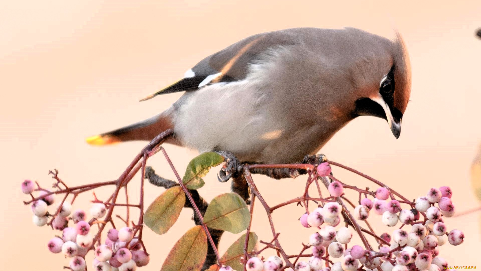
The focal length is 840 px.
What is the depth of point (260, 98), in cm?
43.9
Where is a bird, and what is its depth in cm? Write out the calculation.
Location: (281, 94)
Opposite edges: (86, 140), (408, 65)
Span in the image = √((408 - 86)² + (140 - 65)²) = 331 px
Physical span ≈ 17.5 cm
Distance = focal length × physical span / span in the image = 840 × 17.5 / 331 = 44.4 cm
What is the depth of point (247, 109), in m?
0.439
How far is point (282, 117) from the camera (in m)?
0.436
